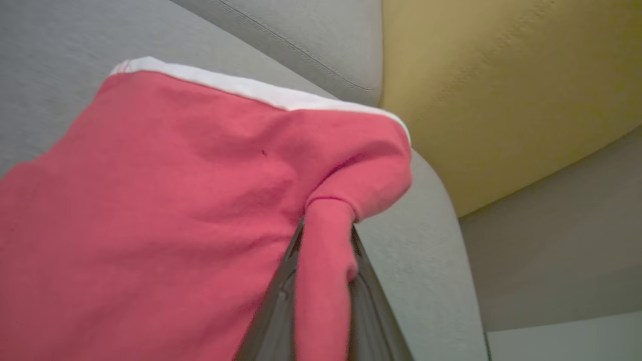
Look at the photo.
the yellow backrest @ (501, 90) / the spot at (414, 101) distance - 0.13 meters.
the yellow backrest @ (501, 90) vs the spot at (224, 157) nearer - The spot at (224, 157).
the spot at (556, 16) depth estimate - 0.28 meters.
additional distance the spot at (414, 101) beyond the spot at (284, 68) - 0.15 meters.
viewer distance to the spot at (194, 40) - 0.21 meters.
